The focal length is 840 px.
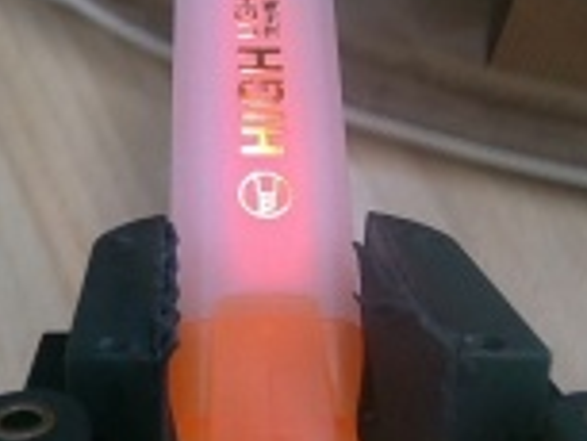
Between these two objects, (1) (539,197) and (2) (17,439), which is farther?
(1) (539,197)

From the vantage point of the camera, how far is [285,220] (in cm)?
9.4

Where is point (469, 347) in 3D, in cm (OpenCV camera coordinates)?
(1.5, 1.1, 7.4)

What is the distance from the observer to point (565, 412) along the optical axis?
0.073 m

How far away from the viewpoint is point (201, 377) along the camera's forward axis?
0.276ft

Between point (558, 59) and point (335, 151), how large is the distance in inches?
3.31

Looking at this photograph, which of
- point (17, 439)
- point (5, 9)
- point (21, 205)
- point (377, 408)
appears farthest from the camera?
point (5, 9)

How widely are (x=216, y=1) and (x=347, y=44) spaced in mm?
62

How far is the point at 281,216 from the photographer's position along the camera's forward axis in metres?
0.094

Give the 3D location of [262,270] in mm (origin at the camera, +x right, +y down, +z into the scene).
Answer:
(-4, 5, 90)

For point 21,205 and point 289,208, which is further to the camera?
point 21,205

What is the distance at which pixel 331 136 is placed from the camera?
0.102 meters

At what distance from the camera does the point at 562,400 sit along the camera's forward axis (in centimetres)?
7.5

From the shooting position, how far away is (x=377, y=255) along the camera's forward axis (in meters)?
0.094

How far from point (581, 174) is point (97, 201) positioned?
0.093 meters

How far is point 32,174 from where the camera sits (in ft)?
0.547

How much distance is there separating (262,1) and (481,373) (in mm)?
63

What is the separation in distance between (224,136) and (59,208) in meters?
0.075

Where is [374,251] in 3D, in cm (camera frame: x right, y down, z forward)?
(0.9, 0.3, 9.5)

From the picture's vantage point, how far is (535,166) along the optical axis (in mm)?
165

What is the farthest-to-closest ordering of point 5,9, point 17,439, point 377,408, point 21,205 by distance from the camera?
point 5,9
point 21,205
point 377,408
point 17,439

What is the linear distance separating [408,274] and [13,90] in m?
0.120

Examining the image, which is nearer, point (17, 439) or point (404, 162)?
point (17, 439)
